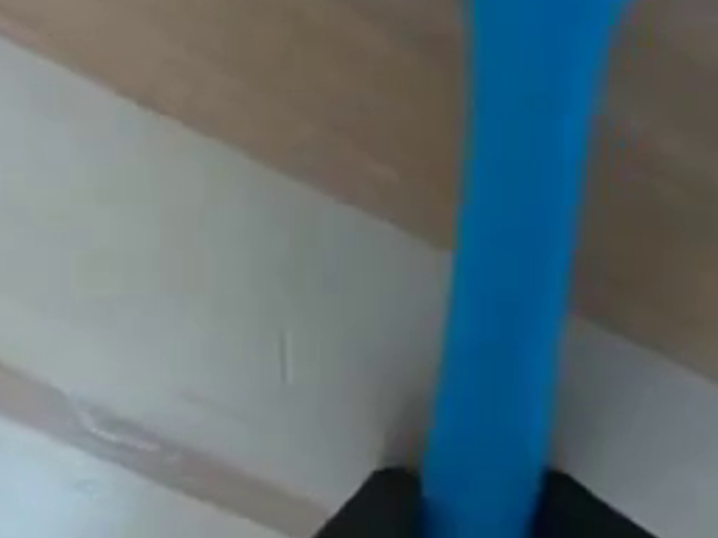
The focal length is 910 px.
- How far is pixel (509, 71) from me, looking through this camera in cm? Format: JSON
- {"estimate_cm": 8.1}
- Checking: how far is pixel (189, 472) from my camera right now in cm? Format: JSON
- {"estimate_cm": 11.1}
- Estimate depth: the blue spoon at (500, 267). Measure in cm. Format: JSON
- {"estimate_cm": 8.7}
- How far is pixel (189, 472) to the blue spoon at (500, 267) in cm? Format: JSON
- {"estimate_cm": 4.9}
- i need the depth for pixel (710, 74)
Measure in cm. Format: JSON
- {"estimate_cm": 8.5}
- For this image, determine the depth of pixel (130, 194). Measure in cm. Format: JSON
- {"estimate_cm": 9.6}
